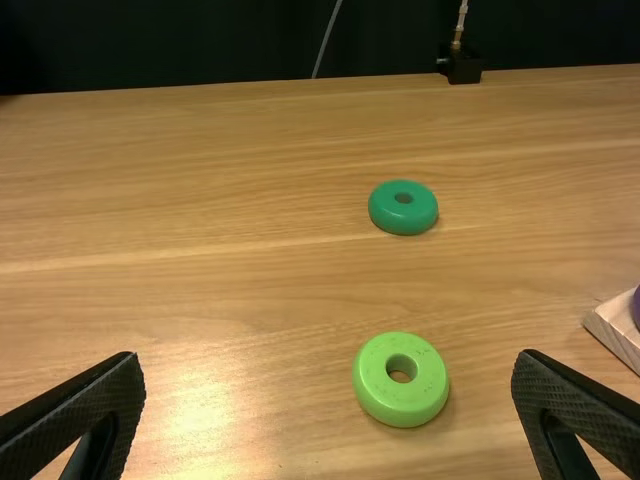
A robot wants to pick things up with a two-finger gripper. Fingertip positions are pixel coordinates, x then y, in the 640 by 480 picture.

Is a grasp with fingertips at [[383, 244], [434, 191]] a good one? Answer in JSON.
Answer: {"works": true}

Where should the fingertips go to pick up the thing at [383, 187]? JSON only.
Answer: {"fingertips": [[356, 205], [449, 219]]}

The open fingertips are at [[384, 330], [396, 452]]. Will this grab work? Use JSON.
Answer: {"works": true}

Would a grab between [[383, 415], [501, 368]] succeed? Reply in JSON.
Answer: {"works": false, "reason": "finger_hits_object"}

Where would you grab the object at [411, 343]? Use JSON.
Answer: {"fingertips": [[335, 364], [464, 407]]}

